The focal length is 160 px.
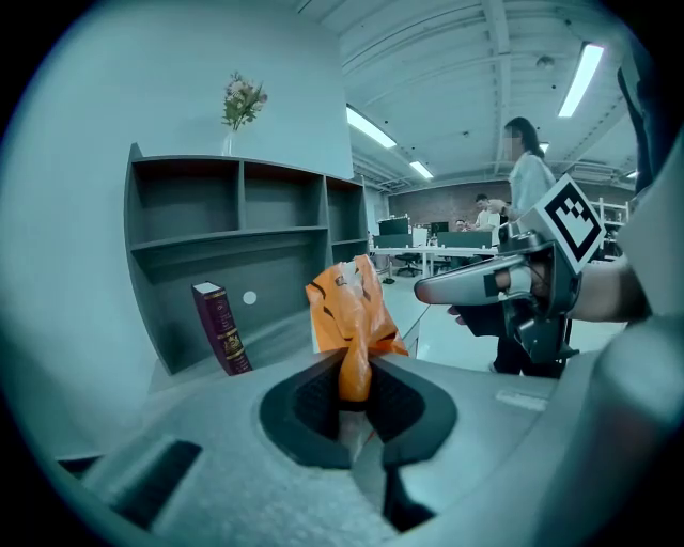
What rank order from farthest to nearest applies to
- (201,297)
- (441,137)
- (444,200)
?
(444,200) > (441,137) > (201,297)

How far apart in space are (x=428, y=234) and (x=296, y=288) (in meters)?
2.646

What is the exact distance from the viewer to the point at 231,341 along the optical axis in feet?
0.865

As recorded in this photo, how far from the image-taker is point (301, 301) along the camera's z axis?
0.708 meters

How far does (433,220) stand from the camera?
4.647m

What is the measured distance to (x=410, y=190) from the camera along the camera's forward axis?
4669 mm

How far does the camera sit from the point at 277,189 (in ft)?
1.893

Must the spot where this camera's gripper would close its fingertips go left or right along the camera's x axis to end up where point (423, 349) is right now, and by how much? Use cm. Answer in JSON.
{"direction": "right", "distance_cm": 68.9}

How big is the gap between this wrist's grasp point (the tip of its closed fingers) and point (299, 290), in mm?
621

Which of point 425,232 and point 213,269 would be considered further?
point 425,232

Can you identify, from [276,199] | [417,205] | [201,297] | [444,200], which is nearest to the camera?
[201,297]

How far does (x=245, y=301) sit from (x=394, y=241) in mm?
2710

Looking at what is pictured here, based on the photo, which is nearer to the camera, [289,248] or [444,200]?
[289,248]

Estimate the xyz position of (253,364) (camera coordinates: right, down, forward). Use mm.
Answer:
(-236, 241, 355)

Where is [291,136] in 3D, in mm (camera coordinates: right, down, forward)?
(-236, -610, 574)

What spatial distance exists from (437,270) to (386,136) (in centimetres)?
271.4

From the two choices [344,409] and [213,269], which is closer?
[344,409]

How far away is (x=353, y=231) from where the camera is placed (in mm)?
857

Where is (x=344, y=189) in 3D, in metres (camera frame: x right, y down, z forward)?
(0.002, -0.431, 0.782)

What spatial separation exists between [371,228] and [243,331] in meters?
4.641

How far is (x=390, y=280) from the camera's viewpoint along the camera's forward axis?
333.9cm

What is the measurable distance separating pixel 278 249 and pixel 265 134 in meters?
0.487

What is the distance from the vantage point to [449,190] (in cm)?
413.1

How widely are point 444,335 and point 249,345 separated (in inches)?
64.36

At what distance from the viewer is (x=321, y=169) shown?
71.4cm

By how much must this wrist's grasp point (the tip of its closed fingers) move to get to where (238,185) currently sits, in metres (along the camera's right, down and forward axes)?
(-0.307, -0.302, 0.268)

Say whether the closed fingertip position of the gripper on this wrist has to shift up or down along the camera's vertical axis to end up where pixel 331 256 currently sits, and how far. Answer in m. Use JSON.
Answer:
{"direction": "up", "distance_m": 0.117}
